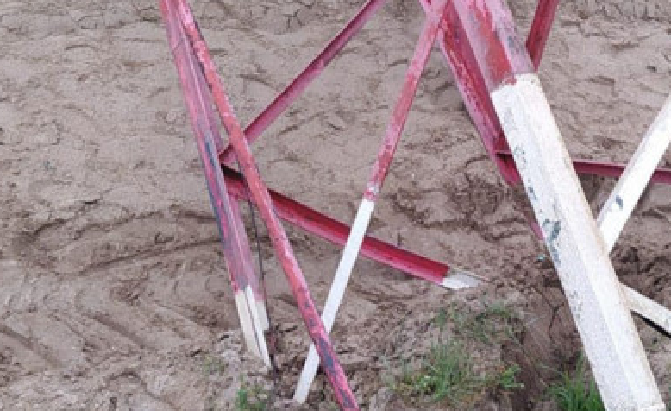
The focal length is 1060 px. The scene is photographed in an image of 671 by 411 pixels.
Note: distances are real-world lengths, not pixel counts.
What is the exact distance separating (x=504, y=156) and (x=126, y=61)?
4.98ft

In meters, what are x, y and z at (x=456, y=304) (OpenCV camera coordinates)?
(0.35, 0.29, 3.09)

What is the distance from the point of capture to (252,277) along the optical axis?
2.90 m

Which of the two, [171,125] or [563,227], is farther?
[171,125]

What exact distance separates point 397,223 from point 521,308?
2.34 feet

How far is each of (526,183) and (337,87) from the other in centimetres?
219

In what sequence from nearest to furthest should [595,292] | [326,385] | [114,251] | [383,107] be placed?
1. [595,292]
2. [326,385]
3. [114,251]
4. [383,107]

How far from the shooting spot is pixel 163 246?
11.5ft

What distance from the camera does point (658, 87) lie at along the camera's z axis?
4.39m

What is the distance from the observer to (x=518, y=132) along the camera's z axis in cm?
203

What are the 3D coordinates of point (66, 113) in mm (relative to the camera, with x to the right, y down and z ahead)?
(-943, -324, 3853)

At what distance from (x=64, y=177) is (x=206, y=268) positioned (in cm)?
59

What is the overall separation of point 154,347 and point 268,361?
48 centimetres

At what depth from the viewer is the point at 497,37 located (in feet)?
6.83

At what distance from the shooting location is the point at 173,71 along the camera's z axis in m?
4.07

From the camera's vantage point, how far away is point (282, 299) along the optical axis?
3.41 meters

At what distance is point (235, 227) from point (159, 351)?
1.40 feet

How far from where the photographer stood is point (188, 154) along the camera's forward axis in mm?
3772

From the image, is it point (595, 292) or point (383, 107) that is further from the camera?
point (383, 107)

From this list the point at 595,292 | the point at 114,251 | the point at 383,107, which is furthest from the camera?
the point at 383,107

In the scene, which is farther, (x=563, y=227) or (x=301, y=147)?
(x=301, y=147)

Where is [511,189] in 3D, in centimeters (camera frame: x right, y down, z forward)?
(63, -6, 374)

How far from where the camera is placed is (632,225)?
3768mm
